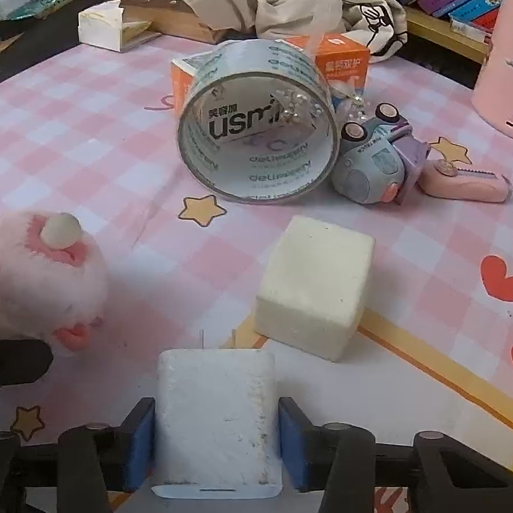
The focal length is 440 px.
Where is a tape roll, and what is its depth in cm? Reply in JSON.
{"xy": [258, 123], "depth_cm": 26.7}
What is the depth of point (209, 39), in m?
0.383
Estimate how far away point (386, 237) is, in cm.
22.8
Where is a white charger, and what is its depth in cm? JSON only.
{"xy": [217, 418], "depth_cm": 13.1}
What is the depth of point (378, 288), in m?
0.208
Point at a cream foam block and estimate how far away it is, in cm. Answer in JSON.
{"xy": [316, 291], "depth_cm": 17.2}
